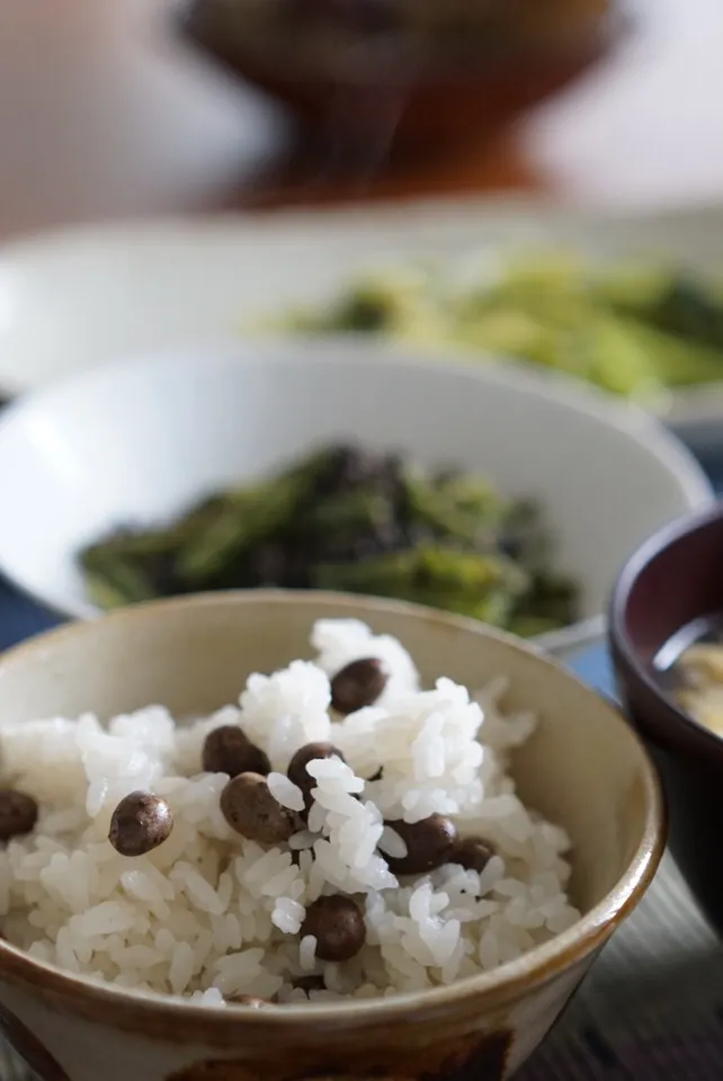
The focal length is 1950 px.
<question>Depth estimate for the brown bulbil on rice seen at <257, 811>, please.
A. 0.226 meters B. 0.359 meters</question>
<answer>B</answer>
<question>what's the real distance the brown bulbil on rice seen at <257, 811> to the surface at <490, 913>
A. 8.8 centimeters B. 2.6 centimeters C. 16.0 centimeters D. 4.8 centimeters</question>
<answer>D</answer>
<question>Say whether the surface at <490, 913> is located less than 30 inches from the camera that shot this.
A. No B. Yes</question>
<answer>B</answer>
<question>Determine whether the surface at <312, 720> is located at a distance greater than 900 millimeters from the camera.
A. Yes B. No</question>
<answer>B</answer>
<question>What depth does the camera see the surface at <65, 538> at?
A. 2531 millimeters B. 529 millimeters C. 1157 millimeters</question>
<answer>B</answer>
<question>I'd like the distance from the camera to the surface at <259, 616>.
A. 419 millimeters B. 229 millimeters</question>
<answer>A</answer>
